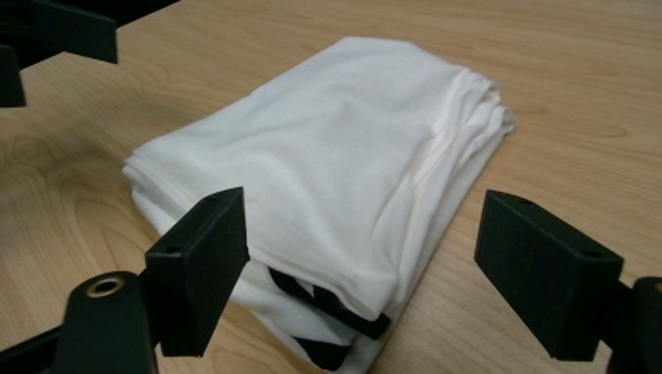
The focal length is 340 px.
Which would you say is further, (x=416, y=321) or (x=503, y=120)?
(x=503, y=120)

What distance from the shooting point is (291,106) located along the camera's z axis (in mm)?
205

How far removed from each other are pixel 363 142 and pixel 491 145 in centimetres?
7.6

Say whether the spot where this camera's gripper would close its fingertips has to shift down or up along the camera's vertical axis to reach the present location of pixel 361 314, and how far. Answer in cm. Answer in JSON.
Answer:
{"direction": "down", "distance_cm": 3.8}

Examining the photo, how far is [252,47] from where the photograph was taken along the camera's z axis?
0.337 metres

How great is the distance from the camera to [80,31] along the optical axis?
0.604ft

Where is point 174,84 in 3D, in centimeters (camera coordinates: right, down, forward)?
(-14.1, -9.2, 30.6)

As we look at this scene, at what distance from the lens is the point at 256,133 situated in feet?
0.644

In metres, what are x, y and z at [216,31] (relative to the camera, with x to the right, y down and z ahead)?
(-0.128, -0.174, 0.379)

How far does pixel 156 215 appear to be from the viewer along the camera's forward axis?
0.175 m

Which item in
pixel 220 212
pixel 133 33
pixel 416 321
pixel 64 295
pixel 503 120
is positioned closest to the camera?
pixel 220 212

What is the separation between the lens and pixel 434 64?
21.2 centimetres

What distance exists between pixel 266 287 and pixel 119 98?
259 mm

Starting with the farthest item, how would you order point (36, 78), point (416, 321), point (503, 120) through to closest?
point (36, 78) > point (503, 120) > point (416, 321)

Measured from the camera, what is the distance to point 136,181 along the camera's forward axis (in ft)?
0.608

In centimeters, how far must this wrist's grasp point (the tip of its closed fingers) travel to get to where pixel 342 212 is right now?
4.3

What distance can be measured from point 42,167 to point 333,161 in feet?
0.735

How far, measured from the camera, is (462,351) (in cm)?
12.8

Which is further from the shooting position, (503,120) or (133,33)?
(133,33)

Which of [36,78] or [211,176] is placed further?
[36,78]

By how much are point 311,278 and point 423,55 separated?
163 mm

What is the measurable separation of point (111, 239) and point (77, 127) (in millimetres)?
147

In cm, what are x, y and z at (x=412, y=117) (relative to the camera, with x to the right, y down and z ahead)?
(4.8, -4.1, 19.9)

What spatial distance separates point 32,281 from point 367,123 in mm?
196

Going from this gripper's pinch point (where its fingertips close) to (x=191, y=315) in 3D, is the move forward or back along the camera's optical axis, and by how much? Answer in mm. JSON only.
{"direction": "back", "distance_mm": 43}

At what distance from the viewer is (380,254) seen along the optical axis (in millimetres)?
139

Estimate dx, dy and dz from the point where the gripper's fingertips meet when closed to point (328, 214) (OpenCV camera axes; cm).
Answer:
(-1.0, 0.6, 4.4)
